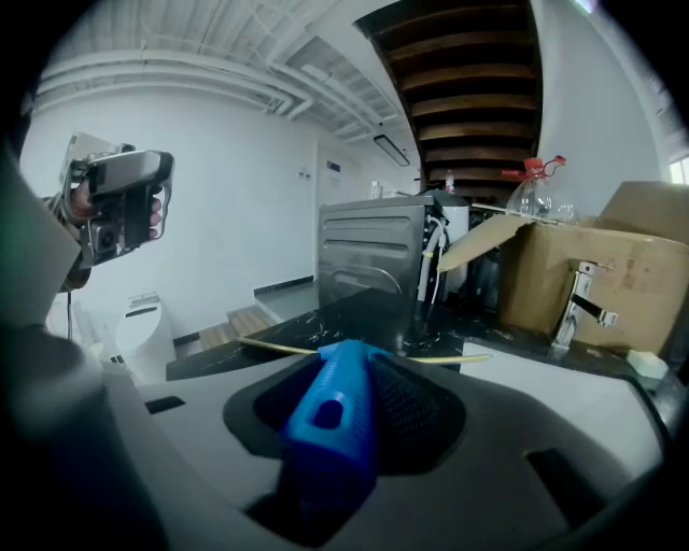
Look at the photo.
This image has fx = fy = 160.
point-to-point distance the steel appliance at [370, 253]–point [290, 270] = 1.76 m
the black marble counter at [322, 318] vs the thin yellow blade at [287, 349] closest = The thin yellow blade
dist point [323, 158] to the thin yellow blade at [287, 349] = 2.73 m
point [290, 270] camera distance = 2.16 m
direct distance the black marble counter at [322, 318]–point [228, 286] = 1.75 m
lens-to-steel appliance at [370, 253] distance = 0.62 m
